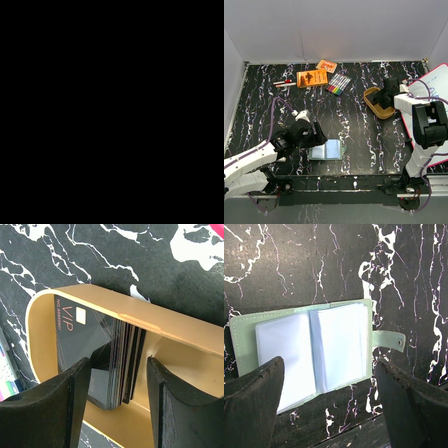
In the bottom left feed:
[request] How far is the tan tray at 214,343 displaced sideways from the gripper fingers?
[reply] I'd say 0.048 m right.
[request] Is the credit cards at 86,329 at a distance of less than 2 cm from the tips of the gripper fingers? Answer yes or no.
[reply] No
